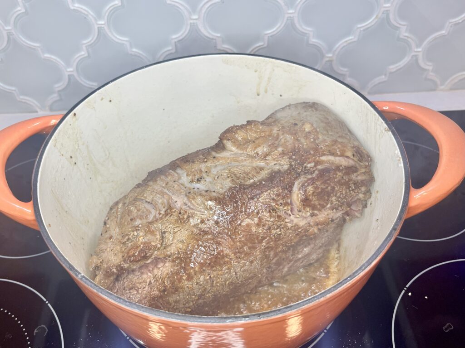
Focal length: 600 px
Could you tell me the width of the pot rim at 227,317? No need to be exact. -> 24 centimeters
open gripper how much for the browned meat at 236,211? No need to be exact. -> 12 centimeters
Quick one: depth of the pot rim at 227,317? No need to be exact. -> 37 centimeters
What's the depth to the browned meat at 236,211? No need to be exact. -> 48 centimeters
